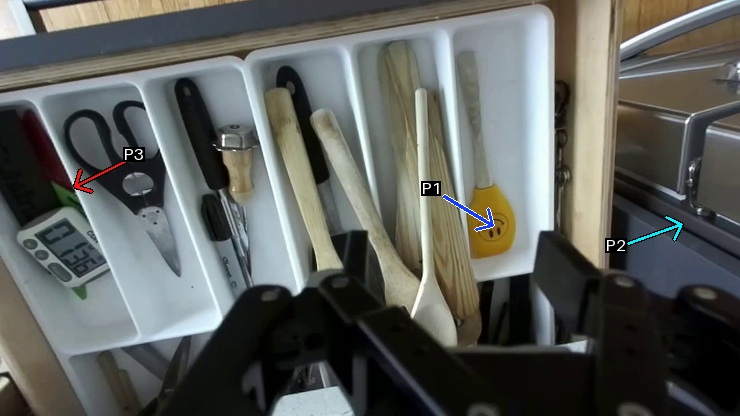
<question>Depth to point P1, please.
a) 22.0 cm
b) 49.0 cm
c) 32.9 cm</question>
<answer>b)</answer>
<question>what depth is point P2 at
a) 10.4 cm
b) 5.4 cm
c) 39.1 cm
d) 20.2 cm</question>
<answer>c)</answer>
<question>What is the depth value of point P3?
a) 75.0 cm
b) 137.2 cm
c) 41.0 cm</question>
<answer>c)</answer>
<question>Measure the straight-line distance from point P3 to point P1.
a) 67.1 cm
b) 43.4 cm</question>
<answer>b)</answer>
